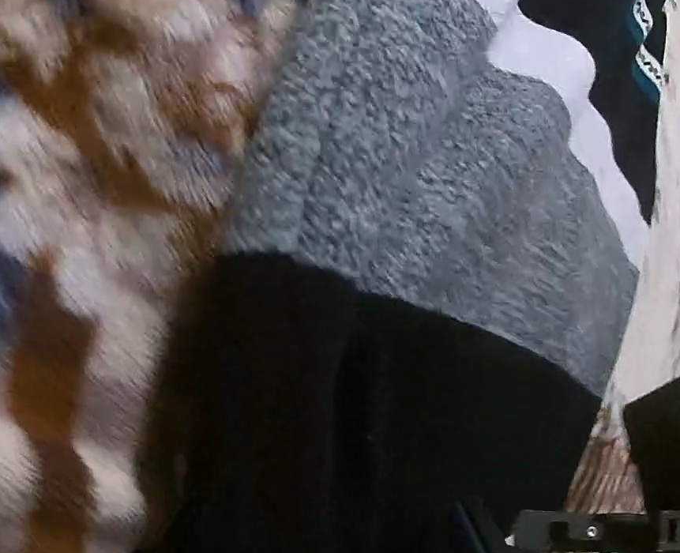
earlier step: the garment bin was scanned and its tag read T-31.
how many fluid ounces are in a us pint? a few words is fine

16 fluid ounces

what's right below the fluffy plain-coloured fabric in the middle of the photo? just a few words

a black fabric section

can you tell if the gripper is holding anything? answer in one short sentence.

no, only a bit of hardware shows at the bottom right, so it's not clear if anything is held.

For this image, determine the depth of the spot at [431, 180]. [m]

0.109 m

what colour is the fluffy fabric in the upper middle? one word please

grey

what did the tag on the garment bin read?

it read T-31

